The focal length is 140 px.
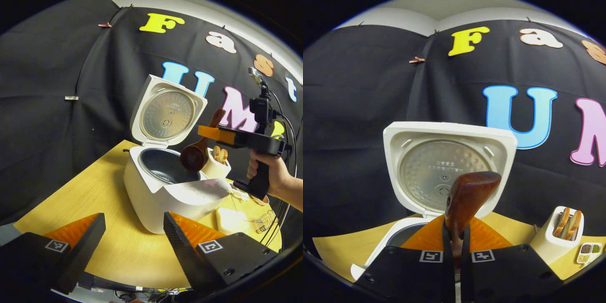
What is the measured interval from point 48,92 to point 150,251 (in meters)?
0.886

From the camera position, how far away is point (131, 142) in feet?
2.808

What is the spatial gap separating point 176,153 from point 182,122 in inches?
5.20

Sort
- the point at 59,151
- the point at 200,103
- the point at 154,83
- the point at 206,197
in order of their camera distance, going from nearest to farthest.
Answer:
1. the point at 206,197
2. the point at 154,83
3. the point at 200,103
4. the point at 59,151

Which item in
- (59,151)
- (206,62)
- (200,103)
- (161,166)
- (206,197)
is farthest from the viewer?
(59,151)

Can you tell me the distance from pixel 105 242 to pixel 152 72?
0.920 meters

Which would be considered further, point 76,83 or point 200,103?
point 76,83

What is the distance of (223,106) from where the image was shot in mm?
720

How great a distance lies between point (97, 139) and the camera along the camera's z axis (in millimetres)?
863

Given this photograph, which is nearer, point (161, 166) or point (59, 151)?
point (161, 166)

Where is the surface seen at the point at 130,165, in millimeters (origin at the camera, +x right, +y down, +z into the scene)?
(-64, 47, 399)

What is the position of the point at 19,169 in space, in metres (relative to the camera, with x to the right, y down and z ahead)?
(-0.706, 0.107, 0.457)

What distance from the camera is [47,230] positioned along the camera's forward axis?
195 mm

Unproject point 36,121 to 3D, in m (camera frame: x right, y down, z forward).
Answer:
(-0.596, -0.192, 0.498)

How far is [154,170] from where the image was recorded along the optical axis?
0.510 meters

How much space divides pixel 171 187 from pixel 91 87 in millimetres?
823

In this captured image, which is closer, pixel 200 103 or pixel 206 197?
pixel 206 197

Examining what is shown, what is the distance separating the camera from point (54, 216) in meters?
0.241

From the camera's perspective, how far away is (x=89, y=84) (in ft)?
2.287

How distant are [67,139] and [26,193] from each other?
51.5cm

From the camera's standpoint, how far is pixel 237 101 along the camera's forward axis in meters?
0.686

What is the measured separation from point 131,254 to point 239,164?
91.4 centimetres

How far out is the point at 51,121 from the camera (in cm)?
60.4
